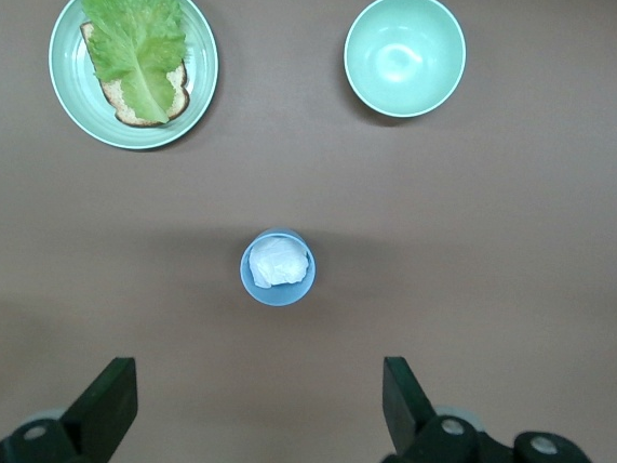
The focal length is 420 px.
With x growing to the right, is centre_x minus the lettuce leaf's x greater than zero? Yes
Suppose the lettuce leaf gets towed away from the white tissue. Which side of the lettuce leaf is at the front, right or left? Left
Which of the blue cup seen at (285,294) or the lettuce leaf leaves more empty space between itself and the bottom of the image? The lettuce leaf
